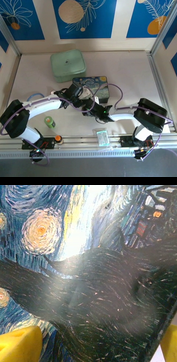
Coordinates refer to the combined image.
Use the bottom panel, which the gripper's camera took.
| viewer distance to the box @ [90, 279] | 8.6 centimeters. |
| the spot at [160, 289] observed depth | 7.3 centimeters. |
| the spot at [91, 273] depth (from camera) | 8.5 centimeters. |
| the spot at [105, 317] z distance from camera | 8.1 centimeters. |
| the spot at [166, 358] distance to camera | 8.4 centimeters. |
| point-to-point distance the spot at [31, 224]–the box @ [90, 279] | 5.3 centimeters. |
